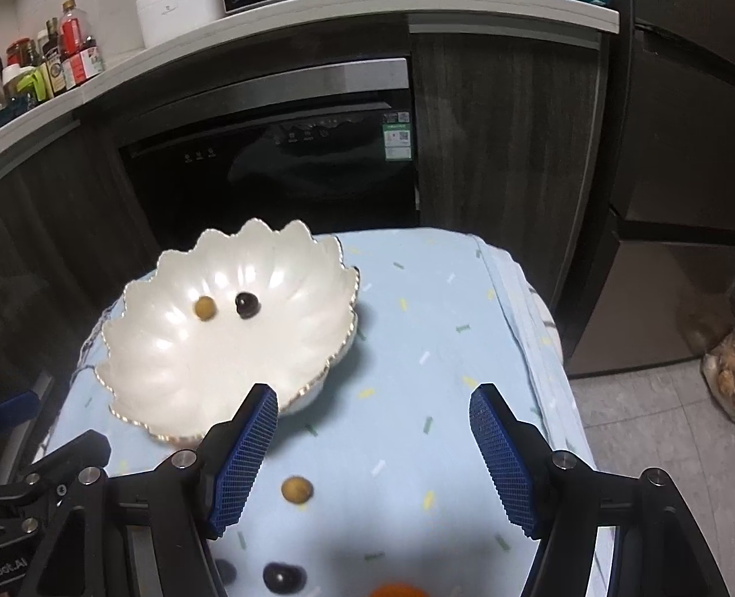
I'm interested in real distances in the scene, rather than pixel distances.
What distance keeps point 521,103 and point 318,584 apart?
63.9 cm

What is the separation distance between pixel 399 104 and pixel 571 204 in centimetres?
36.8

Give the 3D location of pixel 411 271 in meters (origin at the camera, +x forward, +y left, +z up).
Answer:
(0.407, -0.051, 0.031)

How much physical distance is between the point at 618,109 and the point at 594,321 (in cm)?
41.5

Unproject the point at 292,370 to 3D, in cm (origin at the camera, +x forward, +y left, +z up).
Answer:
(31.8, 7.0, -6.7)

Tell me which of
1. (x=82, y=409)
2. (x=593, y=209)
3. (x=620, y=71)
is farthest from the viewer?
(x=593, y=209)

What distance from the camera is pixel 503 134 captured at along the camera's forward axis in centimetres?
49.7

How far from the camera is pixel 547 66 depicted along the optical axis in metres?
0.402

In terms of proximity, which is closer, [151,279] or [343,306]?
[343,306]

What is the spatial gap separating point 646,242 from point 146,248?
1.036 meters

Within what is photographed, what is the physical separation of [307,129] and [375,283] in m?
0.304

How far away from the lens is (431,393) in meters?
0.290

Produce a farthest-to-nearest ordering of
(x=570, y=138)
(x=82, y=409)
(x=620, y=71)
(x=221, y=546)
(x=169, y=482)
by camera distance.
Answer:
1. (x=570, y=138)
2. (x=620, y=71)
3. (x=82, y=409)
4. (x=221, y=546)
5. (x=169, y=482)

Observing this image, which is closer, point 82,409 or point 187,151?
point 82,409

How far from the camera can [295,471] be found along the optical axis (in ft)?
0.830

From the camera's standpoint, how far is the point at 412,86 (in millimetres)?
463

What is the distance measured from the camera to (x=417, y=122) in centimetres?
50.3

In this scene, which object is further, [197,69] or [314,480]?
[197,69]

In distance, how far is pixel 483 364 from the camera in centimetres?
30.2

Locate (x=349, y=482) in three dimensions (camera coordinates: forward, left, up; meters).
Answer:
(0.243, 0.014, -0.141)

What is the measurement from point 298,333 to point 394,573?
0.245 m

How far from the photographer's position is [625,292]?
0.545m

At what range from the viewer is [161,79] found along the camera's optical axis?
0.445 metres
